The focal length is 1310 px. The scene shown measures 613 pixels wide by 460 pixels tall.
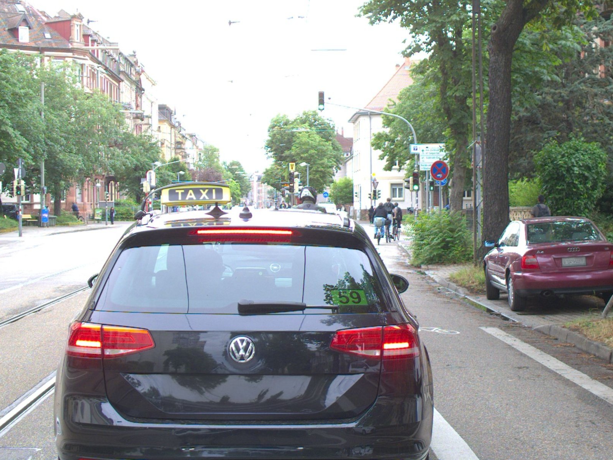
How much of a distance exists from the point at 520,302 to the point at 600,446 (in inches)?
454

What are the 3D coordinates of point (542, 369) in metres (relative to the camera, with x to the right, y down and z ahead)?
(2.33, 1.37, 12.98)

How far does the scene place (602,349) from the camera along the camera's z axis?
1435 cm

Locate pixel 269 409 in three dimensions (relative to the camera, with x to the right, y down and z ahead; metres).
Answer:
(-0.15, 0.75, 5.52)

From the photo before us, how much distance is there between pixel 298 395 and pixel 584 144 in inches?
1306

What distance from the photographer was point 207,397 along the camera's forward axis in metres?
5.59

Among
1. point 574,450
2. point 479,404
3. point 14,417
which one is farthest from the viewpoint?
point 479,404

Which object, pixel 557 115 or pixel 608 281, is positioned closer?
pixel 608 281

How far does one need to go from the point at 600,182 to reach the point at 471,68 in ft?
19.6

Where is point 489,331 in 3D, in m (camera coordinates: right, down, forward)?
(2.37, 1.30, 17.00)

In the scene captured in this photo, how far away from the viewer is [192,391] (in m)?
5.50

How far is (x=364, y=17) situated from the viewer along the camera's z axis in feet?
128

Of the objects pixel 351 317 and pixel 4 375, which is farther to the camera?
pixel 4 375

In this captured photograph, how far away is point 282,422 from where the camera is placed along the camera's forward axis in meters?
5.48

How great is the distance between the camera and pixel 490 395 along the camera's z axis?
35.9ft

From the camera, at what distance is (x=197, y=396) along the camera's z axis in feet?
18.3

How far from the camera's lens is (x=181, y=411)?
5.31m

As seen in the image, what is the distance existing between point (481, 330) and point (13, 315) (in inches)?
252

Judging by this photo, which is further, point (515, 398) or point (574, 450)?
point (515, 398)

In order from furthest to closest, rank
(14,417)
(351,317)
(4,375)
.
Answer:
(4,375) > (14,417) > (351,317)

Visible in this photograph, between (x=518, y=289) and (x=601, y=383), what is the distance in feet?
28.4

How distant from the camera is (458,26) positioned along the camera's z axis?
106 ft

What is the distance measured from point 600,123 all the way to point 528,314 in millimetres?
22490
